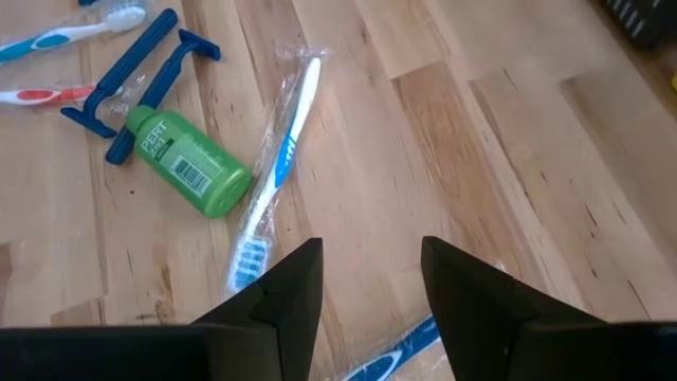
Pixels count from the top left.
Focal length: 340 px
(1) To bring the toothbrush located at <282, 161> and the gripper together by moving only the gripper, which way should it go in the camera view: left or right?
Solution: Left.
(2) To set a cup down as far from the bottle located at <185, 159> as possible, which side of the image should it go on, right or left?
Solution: Right.
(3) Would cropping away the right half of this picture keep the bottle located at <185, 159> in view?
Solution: Yes.
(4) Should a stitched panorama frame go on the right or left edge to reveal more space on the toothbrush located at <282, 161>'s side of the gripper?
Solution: Left.
